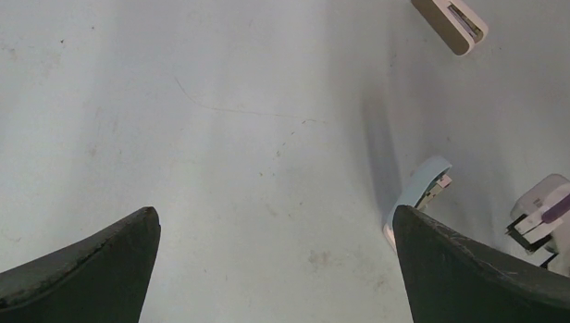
<question>Is pixel (99, 320) nearer the camera than pixel (231, 91), or is it the reverse?
1. pixel (99, 320) 2. pixel (231, 91)</question>
<answer>1.</answer>
<question>Is pixel (348, 320) nearer the camera than pixel (408, 181), or is it the reverse?
1. pixel (348, 320) 2. pixel (408, 181)</question>
<answer>1.</answer>
<question>Is pixel (180, 28) nearer the camera than pixel (175, 303), or is it the reverse?
1. pixel (180, 28) 2. pixel (175, 303)</question>
<answer>2.</answer>
<question>Estimate depth: pixel (203, 148).
1. 38.2 cm 2. 22.2 cm</question>
<answer>1.</answer>
